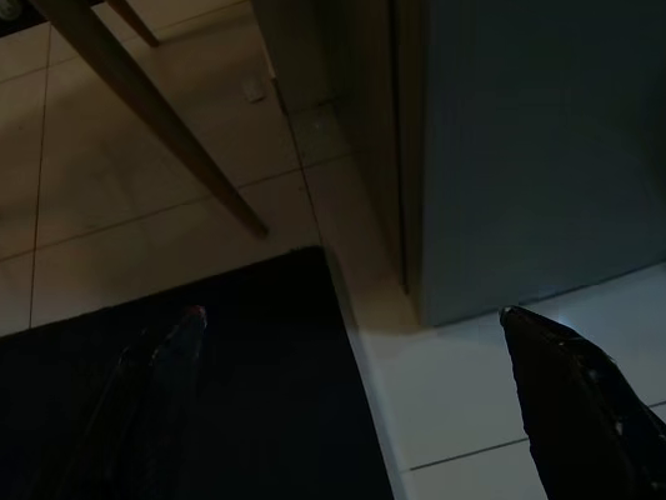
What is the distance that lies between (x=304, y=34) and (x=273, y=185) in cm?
25.5

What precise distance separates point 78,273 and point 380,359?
533mm

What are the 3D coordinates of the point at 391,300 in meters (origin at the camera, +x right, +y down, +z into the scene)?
(0.089, 0.077, 0.775)

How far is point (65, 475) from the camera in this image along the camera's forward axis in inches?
2.46

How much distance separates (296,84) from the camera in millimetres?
912

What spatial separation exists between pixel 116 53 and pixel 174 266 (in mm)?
451

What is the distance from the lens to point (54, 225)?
91.6cm

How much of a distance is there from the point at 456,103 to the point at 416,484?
1.687 ft

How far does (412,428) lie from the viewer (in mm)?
681

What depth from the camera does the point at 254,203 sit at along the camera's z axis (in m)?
0.90

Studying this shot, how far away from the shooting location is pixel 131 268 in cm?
85.5

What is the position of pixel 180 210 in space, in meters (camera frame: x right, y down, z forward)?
(-0.272, -0.070, 0.905)

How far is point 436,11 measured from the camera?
253 millimetres

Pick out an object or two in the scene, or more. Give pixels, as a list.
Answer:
- black mat (281, 408)

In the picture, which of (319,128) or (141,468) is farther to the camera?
(319,128)

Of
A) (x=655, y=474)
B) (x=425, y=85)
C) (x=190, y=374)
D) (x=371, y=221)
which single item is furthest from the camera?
(x=371, y=221)

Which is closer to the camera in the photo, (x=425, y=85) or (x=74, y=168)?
(x=425, y=85)

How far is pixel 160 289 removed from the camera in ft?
2.75
